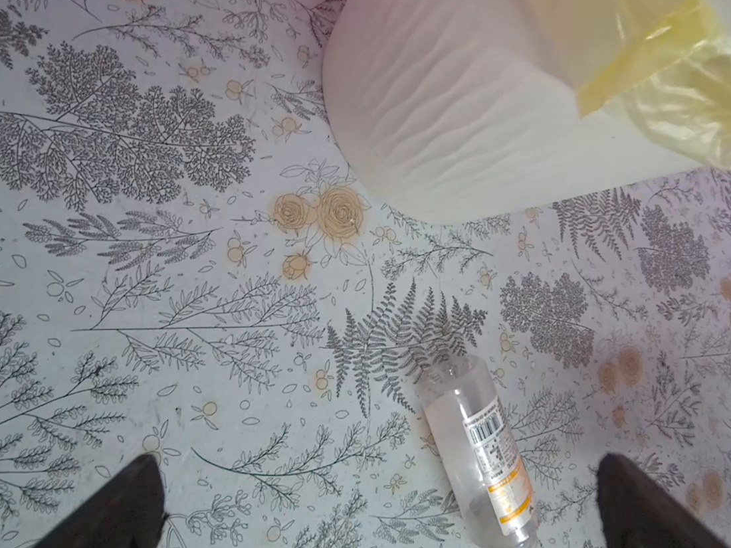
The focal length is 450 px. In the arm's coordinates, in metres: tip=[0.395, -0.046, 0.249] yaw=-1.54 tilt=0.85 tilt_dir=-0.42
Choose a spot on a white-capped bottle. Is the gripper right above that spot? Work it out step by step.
White-capped bottle: at (484, 465)
Spot straight below the gripper: (221, 399)
Error right in the picture ~ 0.177 m
Error up in the picture ~ -0.045 m
Picture right, in the arm's axes = (cos(yaw), sin(yaw)) = (cos(-1.54), sin(-1.54)) = (0.031, -1.000)
Picture up, in the arm's axes = (-sin(yaw), cos(yaw)) = (1.000, 0.031)
Move = error right * picture right + error up * picture up = 0.177 * (0.031, -1.000) + (-0.045) * (1.000, 0.031) = (-0.040, -0.178) m
Goal = tip + move = (0.395, -0.046) + (-0.040, -0.178) = (0.355, -0.224) m
Distance to move = sqrt((-0.040)**2 + (-0.178)**2) = 0.182 m
Lined up (within 0.02 m)? 0.182 >= 0.02, so no
